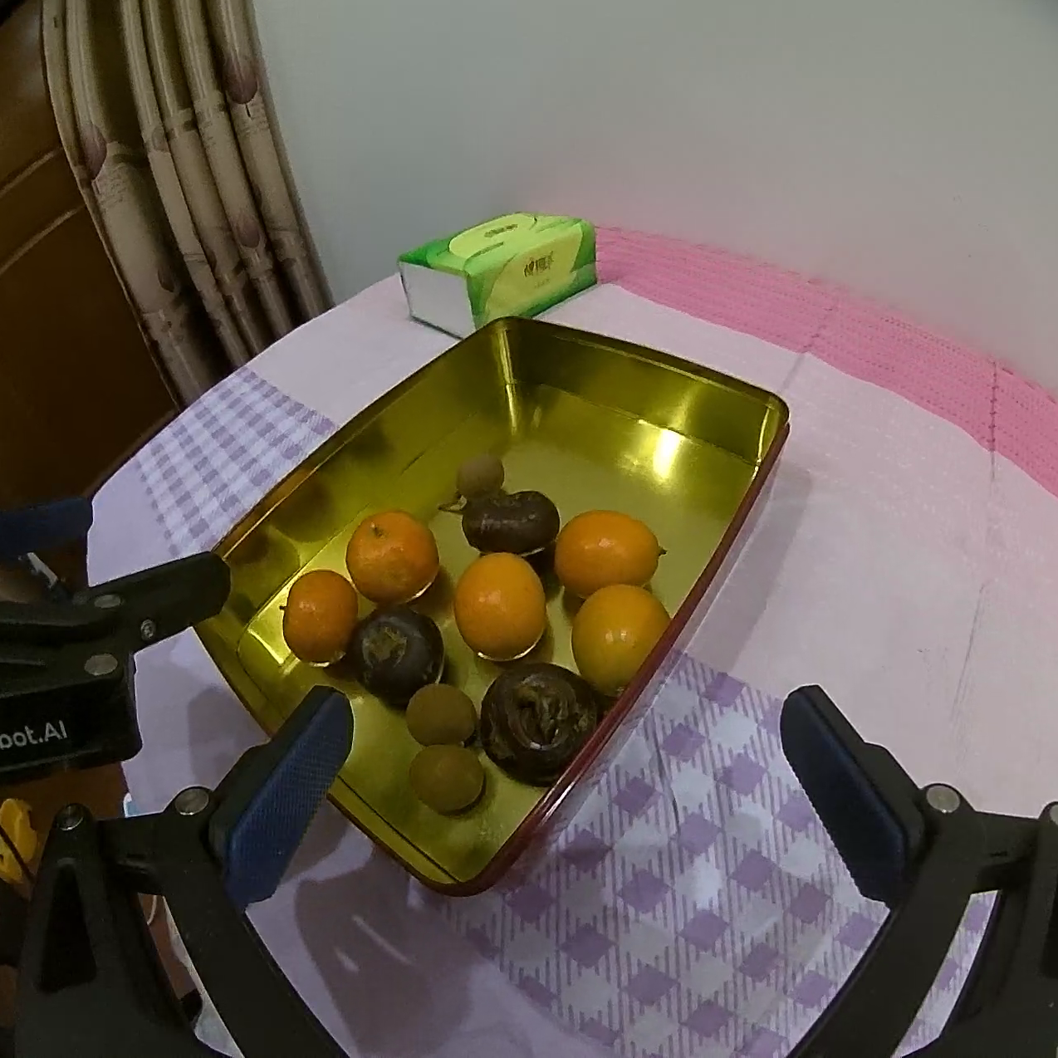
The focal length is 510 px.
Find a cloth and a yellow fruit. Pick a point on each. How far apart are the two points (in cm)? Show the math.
Cloth: at (627, 924), depth ≈ 13.1 cm
Yellow fruit: at (622, 621), depth ≈ 17.0 cm
Difference in the image plane ≈ 9.7 cm
Depth difference = 17.0 − 13.1 = 3.9 cm
Total distance = √(difference in the image plane² + depth difference²) = √(9.7² + 3.9²) = 10.5 cm
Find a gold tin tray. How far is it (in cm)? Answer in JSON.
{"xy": [590, 422], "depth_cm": 28.0}
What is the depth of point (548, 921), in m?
0.134
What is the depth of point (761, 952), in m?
0.119
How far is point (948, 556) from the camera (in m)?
0.208
